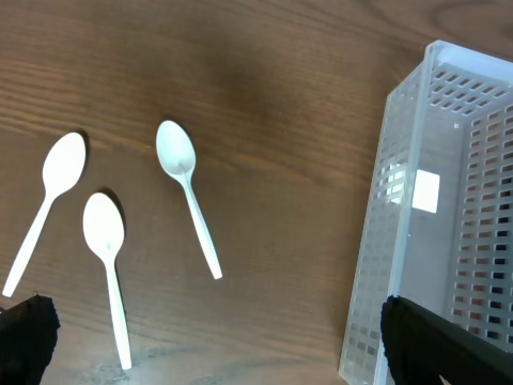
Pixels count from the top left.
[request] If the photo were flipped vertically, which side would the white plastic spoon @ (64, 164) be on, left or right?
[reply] left
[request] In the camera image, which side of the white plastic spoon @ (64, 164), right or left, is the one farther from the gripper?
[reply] left
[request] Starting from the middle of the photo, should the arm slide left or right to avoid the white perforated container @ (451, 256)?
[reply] left
